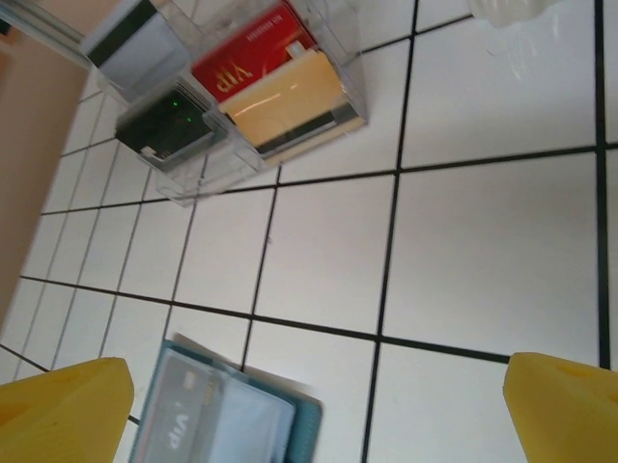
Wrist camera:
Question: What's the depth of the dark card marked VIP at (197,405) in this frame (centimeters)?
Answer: 26.1

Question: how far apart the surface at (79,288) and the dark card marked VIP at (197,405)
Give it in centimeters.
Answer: 27.4

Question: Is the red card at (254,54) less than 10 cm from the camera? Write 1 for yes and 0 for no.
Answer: 0

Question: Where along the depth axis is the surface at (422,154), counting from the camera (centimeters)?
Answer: 22.6

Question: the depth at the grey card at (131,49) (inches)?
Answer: 11.6

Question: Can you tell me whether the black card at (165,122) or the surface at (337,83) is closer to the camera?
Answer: surface at (337,83)

